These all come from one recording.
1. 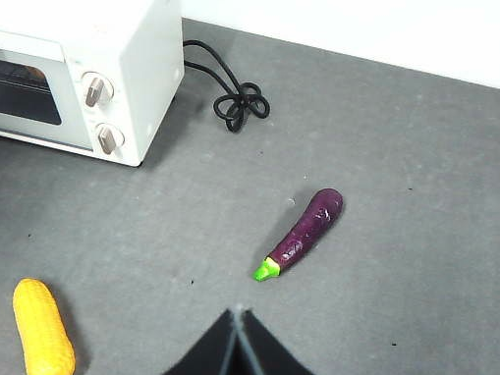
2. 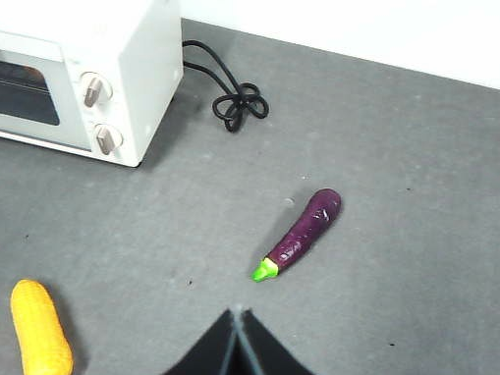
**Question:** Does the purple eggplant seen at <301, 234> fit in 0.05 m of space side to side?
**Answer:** Yes.

